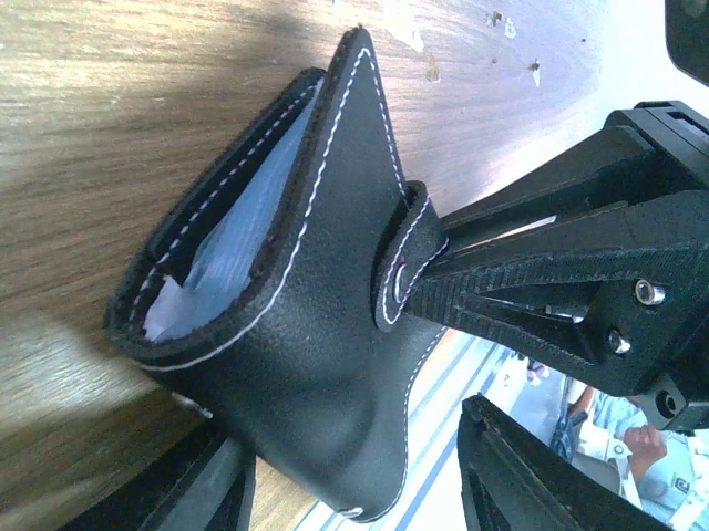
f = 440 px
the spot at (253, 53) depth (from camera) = 8 cm
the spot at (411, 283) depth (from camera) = 12 cm
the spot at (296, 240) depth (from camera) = 7 cm
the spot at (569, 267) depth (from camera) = 11 cm
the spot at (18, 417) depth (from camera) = 6 cm
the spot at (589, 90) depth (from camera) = 46 cm
